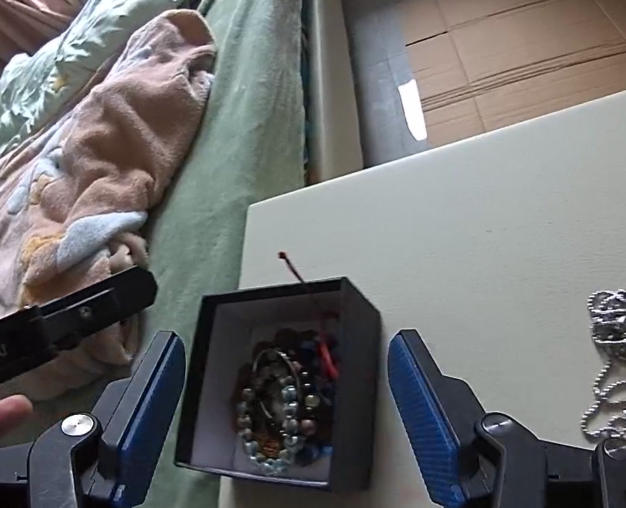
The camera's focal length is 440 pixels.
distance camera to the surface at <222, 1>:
70 centimeters
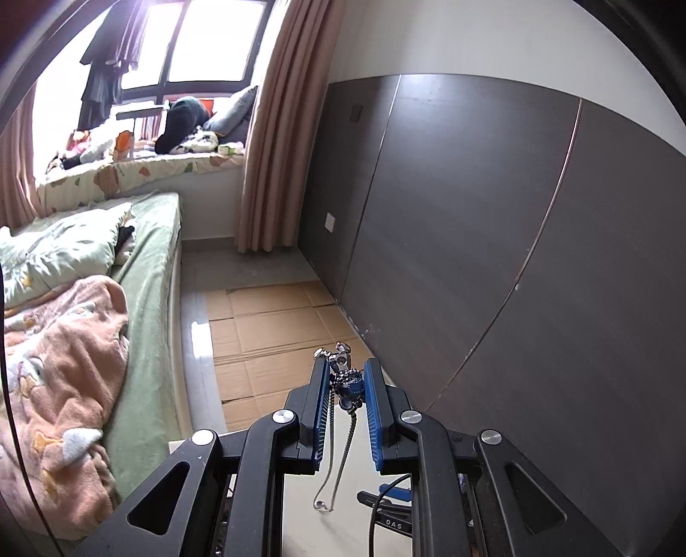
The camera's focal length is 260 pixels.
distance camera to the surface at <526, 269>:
55 centimeters
